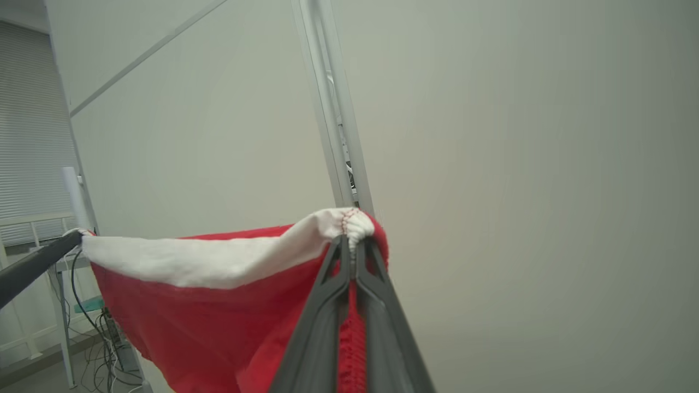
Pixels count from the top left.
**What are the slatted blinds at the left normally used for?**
Blocking light from a window

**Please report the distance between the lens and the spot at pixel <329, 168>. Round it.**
Roughly 53 cm.

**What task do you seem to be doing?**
Holding up and spreading a cloth

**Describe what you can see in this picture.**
A red and white cloth is held up by dark gripper jaws in front of pale wall panels, with window blinds and a tangle of cables off to the left.

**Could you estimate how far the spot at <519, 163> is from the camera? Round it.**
Roughly 41 cm.

